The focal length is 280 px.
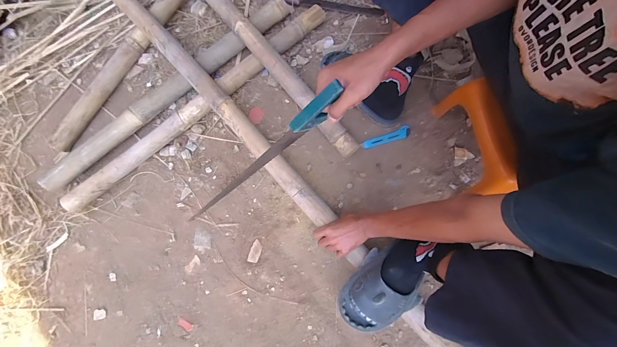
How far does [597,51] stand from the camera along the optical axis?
0.26 meters

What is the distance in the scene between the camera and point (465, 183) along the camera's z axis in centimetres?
78.4

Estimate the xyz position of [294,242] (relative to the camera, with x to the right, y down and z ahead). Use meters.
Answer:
(-0.041, 0.194, 0.796)

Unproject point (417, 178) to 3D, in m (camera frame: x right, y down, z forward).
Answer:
(0.314, 0.014, 0.810)

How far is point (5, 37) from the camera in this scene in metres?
0.95

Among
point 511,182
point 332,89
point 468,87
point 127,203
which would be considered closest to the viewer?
point 332,89

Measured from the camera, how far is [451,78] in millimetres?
847

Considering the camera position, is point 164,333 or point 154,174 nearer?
point 164,333

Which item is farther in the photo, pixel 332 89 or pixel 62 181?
pixel 62 181

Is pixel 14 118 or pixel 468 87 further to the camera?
pixel 14 118

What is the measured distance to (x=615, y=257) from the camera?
0.22 meters

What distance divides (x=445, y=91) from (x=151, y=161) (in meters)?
0.93

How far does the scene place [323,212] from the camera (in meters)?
0.72

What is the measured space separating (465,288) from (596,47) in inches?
12.91

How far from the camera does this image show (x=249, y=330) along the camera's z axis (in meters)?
0.76

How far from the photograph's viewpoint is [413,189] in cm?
80.4

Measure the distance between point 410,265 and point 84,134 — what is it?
104.0cm

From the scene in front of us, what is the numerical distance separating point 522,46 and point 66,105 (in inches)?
48.34

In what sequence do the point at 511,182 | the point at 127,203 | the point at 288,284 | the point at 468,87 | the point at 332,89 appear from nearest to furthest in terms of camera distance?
the point at 332,89 → the point at 511,182 → the point at 468,87 → the point at 288,284 → the point at 127,203

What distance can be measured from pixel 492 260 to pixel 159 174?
0.88 metres

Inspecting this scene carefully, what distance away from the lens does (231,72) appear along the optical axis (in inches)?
33.69

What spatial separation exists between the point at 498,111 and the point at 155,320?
1.05 m

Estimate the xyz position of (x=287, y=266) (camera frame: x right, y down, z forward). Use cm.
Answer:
(-6.0, 26.0, 78.6)
